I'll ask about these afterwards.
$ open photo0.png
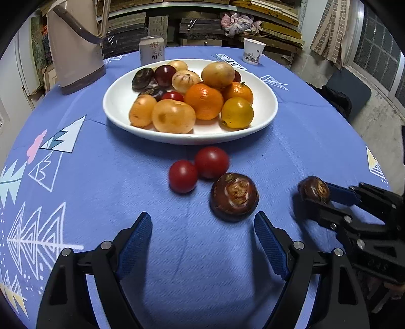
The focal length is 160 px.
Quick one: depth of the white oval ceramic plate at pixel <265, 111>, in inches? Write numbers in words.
seven inches
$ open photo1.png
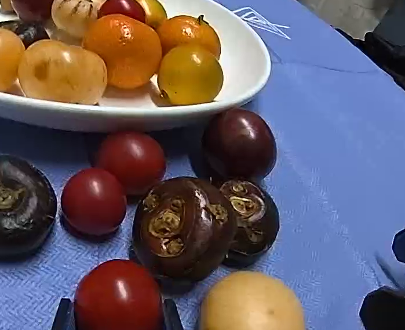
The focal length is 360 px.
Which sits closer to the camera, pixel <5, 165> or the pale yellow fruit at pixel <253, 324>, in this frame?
the pale yellow fruit at pixel <253, 324>
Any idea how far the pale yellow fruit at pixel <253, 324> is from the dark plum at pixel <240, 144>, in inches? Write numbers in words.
four inches
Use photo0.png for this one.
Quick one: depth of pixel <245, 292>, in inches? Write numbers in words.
four inches
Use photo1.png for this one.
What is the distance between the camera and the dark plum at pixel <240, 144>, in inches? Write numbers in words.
seven inches
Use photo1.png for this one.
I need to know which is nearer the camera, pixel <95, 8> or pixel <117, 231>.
pixel <117, 231>
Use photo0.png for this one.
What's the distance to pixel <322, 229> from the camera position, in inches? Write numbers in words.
five inches
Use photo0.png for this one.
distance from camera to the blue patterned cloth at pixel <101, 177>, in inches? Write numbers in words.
six inches
